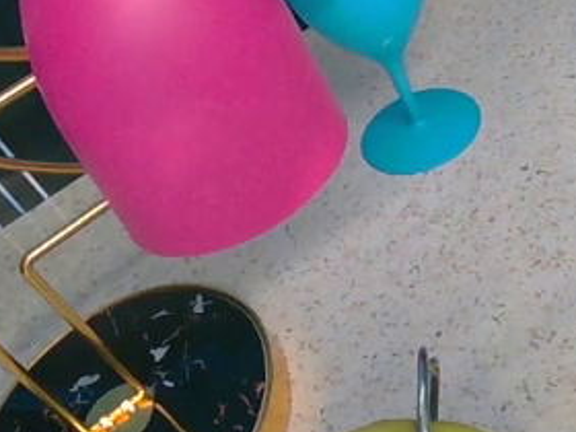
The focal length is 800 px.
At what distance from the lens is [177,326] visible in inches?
16.49

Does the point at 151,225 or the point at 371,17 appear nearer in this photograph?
the point at 151,225

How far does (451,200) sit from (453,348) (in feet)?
0.311

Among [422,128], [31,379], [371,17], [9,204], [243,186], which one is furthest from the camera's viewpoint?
[9,204]

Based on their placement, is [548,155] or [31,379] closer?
[31,379]

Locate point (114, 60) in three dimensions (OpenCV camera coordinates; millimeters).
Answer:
(-45, -42, 220)

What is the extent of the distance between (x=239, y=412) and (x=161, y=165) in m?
0.164

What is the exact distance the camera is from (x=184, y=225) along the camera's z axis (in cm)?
24.9

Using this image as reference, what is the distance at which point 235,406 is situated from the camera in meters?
0.368

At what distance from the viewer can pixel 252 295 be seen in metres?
0.442

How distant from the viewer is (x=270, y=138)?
239mm

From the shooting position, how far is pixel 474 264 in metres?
0.391

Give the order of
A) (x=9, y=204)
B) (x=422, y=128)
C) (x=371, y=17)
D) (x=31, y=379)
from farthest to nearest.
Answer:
1. (x=9, y=204)
2. (x=422, y=128)
3. (x=371, y=17)
4. (x=31, y=379)

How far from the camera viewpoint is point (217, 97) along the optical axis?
0.228 m

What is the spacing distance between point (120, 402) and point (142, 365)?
0.021m

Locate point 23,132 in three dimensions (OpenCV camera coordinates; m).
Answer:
(-0.175, -0.057, 0.567)

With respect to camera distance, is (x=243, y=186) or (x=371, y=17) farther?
(x=371, y=17)

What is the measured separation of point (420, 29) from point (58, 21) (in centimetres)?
37.6

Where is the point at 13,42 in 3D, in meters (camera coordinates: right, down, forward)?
(-0.173, -0.112, 0.537)

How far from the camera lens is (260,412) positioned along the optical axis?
360 millimetres

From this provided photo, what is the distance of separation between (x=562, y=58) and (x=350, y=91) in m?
0.142

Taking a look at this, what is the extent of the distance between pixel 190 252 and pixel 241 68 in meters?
0.061

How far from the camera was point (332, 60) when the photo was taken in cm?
56.9
